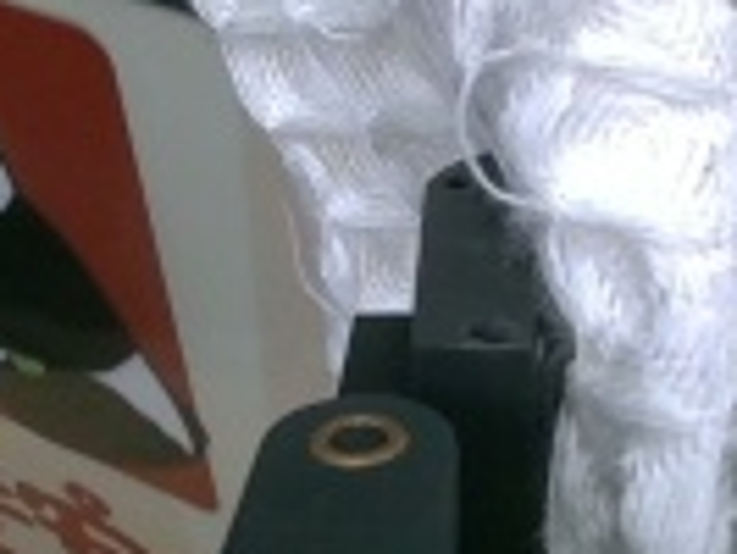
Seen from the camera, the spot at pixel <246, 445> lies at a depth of 27.0 centimeters.
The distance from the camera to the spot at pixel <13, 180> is 23.2 centimeters.
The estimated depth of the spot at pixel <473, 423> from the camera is 8.0 centimeters.
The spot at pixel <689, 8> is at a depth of 8.2 centimeters.
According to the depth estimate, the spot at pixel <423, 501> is 6.6 centimeters from the camera.
